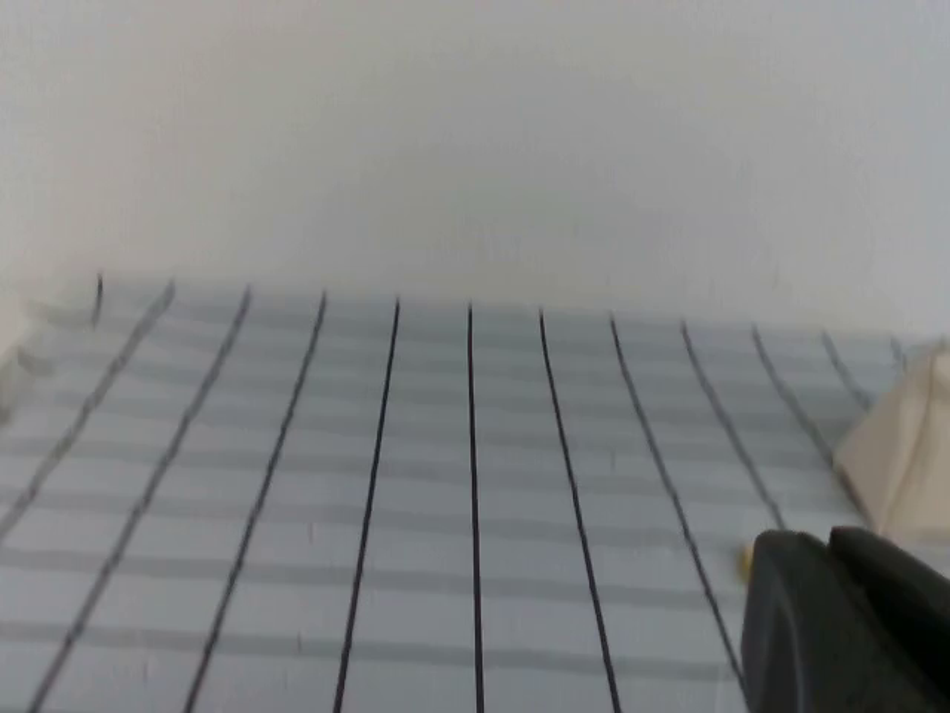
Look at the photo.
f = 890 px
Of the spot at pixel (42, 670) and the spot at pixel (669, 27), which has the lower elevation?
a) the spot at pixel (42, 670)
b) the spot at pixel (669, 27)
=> a) the spot at pixel (42, 670)
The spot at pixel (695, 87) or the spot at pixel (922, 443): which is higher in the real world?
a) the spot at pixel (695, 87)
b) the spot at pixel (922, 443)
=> a) the spot at pixel (695, 87)
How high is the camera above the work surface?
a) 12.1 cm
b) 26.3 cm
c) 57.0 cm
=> b) 26.3 cm
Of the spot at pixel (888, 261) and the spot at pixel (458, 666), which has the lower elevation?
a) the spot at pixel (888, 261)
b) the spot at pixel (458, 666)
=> b) the spot at pixel (458, 666)
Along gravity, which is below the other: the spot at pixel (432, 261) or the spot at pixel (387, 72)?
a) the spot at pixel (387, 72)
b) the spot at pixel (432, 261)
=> b) the spot at pixel (432, 261)
